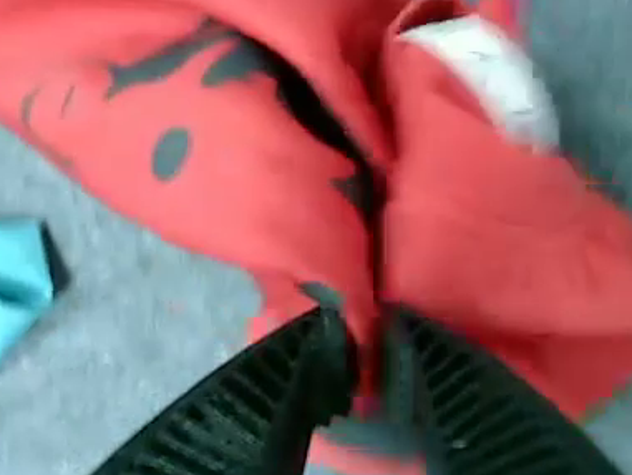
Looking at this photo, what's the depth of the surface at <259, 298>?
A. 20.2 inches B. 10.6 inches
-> B.
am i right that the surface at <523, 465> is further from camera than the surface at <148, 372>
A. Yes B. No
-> B.
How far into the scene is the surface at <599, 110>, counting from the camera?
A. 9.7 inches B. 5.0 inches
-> A.
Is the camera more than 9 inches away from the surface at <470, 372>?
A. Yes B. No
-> B.
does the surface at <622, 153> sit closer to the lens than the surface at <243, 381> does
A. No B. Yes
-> A.
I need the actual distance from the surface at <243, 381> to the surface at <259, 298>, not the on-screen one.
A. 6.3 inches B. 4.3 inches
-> A.
